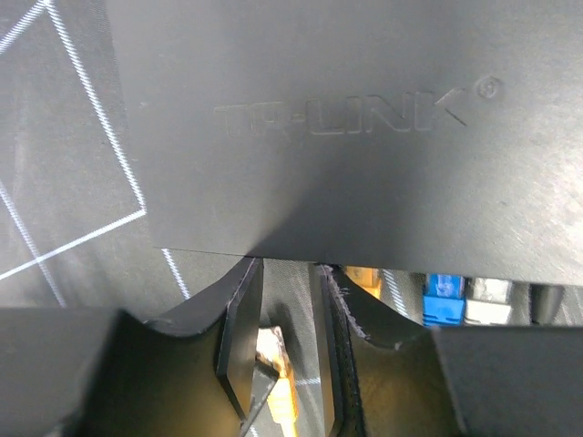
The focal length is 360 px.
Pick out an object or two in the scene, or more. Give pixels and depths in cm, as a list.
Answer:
- blue plug (444, 296): 12.6 cm

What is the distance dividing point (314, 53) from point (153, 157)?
0.073 metres

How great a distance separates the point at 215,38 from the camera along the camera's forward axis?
11.3 cm

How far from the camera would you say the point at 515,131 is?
92 mm

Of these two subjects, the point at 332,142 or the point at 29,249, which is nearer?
the point at 332,142

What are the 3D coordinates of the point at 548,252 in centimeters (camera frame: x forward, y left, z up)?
(9.9, -7.2, -1.0)

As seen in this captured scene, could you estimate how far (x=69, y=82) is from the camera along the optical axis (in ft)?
0.569

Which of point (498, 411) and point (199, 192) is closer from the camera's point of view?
point (498, 411)

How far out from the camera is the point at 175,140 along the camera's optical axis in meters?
0.131

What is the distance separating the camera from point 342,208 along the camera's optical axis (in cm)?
11.5

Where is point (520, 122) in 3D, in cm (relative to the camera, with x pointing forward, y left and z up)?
(9.1, -5.9, 2.5)

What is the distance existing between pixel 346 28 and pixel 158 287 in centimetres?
15.8

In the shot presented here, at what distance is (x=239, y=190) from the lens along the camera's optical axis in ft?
0.417

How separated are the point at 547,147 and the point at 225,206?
0.328ft

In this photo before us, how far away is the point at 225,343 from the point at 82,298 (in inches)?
7.41

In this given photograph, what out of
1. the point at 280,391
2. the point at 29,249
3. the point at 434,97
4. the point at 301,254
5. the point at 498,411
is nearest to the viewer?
the point at 498,411

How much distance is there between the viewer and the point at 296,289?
16.0cm

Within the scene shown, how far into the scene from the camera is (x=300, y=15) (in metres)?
0.102
